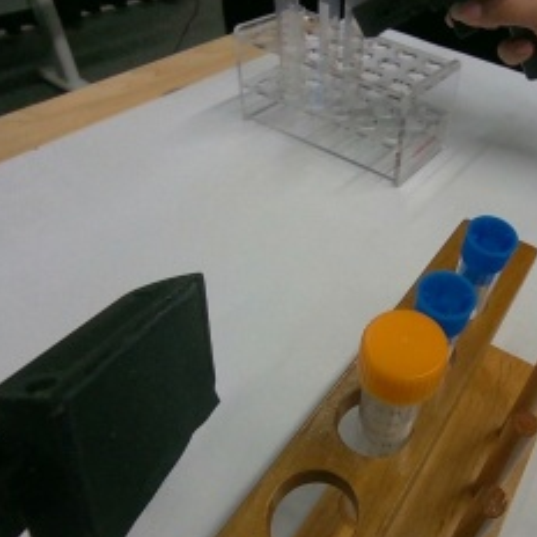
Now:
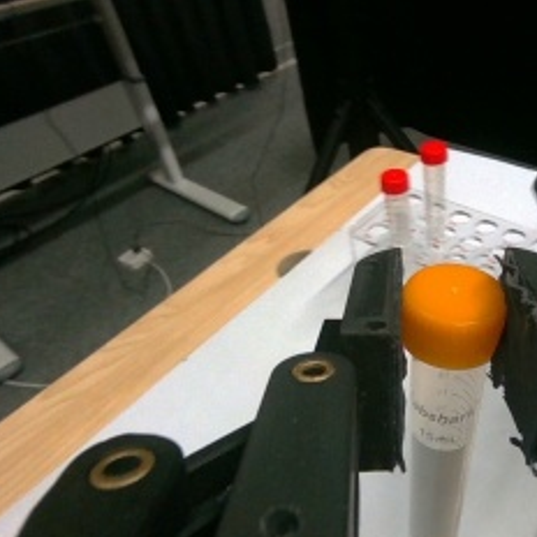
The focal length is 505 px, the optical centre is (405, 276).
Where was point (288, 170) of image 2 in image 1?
hidden
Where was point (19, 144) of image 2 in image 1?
out of view
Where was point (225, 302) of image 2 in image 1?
[96, 117]
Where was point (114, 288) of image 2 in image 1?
out of view
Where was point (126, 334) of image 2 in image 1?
out of view
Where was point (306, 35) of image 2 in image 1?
out of view
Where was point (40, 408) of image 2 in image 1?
out of view
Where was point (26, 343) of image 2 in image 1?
out of view
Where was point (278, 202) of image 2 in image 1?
hidden
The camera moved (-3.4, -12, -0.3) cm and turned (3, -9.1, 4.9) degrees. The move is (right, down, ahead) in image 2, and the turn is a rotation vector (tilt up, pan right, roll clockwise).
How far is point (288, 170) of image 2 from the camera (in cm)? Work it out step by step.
In image 1: hidden, so can't triangulate
Depth ~ 189.9 cm
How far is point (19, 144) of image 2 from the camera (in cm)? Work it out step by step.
In image 1: out of view, so can't triangulate
Depth ~ 142.3 cm
